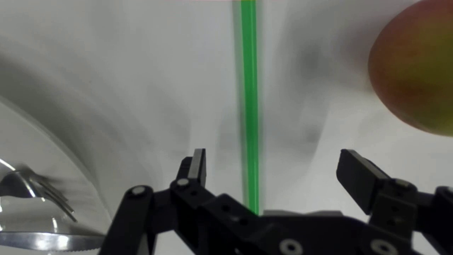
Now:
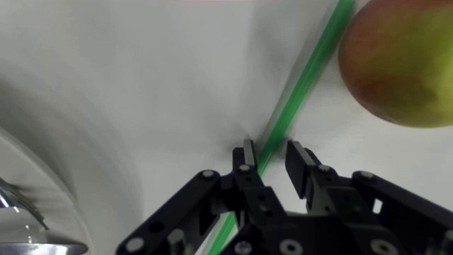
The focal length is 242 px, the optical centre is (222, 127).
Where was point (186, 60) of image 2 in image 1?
[217, 60]
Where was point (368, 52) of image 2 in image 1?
[406, 61]
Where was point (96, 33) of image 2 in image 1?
[132, 30]
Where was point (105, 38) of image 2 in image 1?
[140, 36]
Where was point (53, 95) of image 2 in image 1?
[85, 90]
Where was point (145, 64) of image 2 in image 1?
[177, 63]
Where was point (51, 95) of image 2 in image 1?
[83, 90]
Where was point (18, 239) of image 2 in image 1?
[42, 229]
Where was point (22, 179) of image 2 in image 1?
[52, 171]
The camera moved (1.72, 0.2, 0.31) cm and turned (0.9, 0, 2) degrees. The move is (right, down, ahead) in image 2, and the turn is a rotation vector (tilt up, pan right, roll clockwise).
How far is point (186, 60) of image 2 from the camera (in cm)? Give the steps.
In image 1: (217, 60)
Lens distortion: small
Without the rotation = (217, 60) rotated by (-0.9, 0, -2) degrees = (215, 64)
Disparity in x = 215 − 186 = 29 px
Pixels from centre = 215 − 222 = -7 px
Depth = (focal length × move right − pixels from centre × move ahead) ÷ disparity = (242 × 1.72 − (-7) × 0.31) ÷ 29 = (416.24 − (-2.17)) ÷ 29 = 418.41 ÷ 29 = 14.4 cm
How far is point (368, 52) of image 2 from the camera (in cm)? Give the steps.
In image 1: (406, 61)
Lens distortion: small
Without the rotation = (406, 61) rotated by (-0.9, 0, -2) degrees = (403, 59)
Disparity in x = 403 − 368 = 35 px
Pixels from centre = 403 − 222 = 181 px
Depth = (focal length × move right − pixels from centre × move ahead) ÷ disparity = (242 × 1.72 − 181 × 0.31) ÷ 35 = (416.24 − 56.11) ÷ 35 = 360.13 ÷ 35 = 10.3 cm
